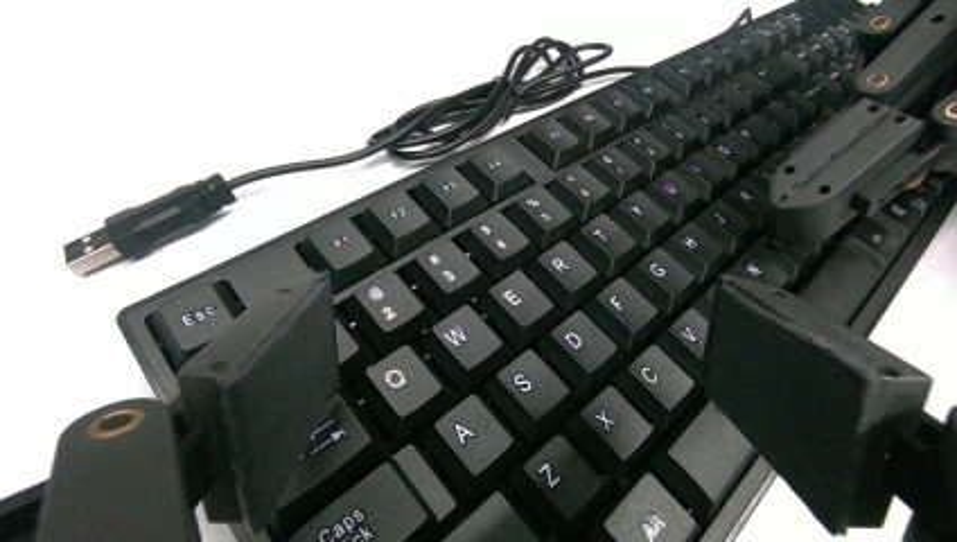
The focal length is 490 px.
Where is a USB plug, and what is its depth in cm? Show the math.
Position in the image: (147, 224)
Endpoints: (138, 205), (159, 246)
Span in pixels = sqrt((159 - 138)^2 + (246 - 205)^2) = 46 px
Real span ≈ 1.3 cm
Depth = focal length * real span / span in pixels = 490 * 1.3 / 46 = 13.8 cm
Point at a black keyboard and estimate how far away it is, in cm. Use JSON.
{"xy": [527, 425], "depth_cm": 11.3}
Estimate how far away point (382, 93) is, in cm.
20.7
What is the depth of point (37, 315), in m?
0.13
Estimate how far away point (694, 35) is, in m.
0.28
